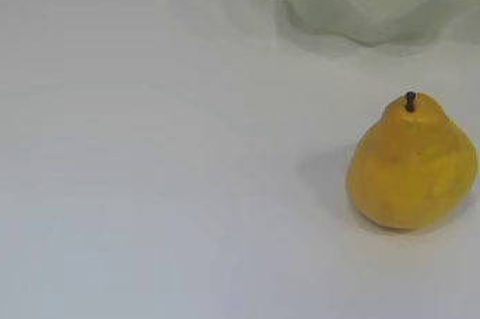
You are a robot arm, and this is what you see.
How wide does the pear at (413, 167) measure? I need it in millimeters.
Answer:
approx. 72 mm
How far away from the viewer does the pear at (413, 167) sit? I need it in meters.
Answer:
approx. 0.383 m
